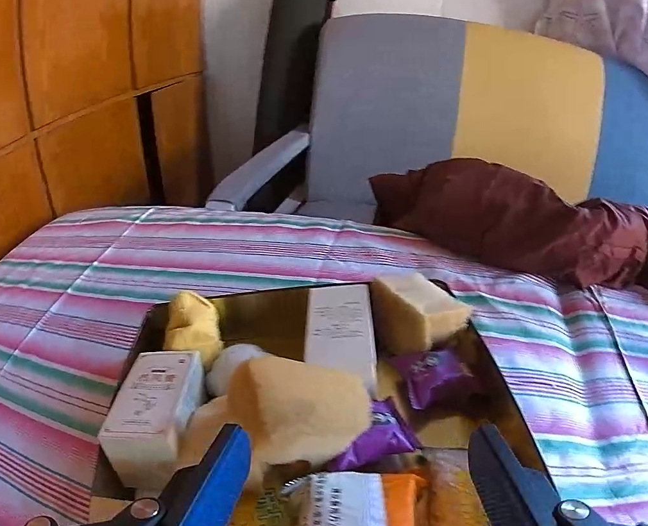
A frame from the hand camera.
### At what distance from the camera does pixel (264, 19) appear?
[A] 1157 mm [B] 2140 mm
[A] 1157 mm

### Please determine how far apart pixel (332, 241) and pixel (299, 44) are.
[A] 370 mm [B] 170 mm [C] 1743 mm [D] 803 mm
[D] 803 mm

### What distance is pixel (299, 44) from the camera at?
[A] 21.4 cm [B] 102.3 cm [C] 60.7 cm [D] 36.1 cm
[B] 102.3 cm

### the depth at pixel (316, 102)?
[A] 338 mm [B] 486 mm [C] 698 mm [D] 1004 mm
[D] 1004 mm

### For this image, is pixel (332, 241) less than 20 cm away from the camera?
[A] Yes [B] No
[B] No

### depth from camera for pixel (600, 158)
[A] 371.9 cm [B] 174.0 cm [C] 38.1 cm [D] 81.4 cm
[D] 81.4 cm

